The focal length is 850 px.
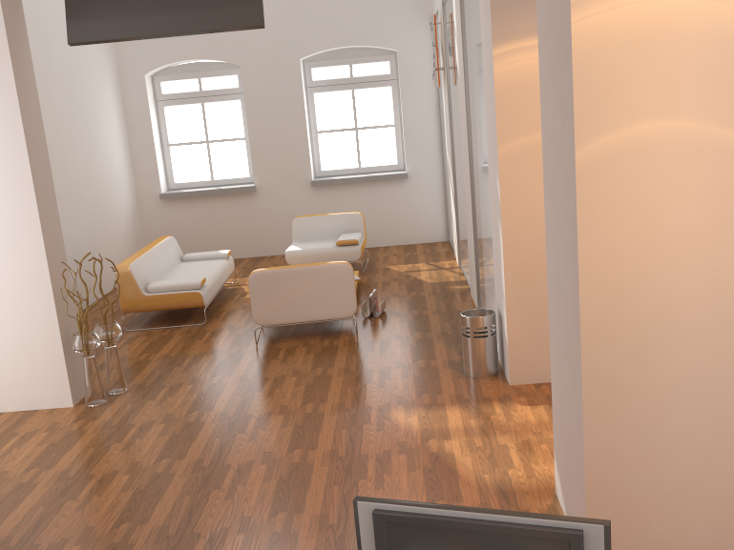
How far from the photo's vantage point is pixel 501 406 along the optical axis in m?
5.42

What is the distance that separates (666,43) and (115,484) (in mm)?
3632

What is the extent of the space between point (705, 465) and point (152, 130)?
9729 mm

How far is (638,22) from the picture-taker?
3061 mm

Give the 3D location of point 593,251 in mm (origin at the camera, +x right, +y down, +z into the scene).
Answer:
(863, -90, 3229)

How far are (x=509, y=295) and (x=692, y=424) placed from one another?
238 cm

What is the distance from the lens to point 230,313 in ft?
28.5

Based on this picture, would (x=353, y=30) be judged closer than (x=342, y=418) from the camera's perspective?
No

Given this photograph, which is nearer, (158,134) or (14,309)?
(14,309)

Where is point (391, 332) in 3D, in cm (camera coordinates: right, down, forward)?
(22, 50, 742)

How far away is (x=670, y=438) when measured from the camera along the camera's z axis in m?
3.37

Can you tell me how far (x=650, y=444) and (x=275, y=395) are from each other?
10.5 feet

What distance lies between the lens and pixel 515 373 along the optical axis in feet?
19.0

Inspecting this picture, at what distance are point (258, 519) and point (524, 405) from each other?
201 cm

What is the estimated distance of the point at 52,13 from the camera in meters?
9.43

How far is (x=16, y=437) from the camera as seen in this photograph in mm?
5658

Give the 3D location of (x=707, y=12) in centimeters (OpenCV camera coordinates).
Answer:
(122, -94, 305)

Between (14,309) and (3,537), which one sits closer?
(3,537)

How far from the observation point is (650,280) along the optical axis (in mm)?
3246

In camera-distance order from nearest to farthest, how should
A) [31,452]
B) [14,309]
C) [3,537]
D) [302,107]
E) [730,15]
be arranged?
[730,15]
[3,537]
[31,452]
[14,309]
[302,107]

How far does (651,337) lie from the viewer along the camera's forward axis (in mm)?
3291

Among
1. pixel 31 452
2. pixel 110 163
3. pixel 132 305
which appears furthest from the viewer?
pixel 110 163

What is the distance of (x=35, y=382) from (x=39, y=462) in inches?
43.7
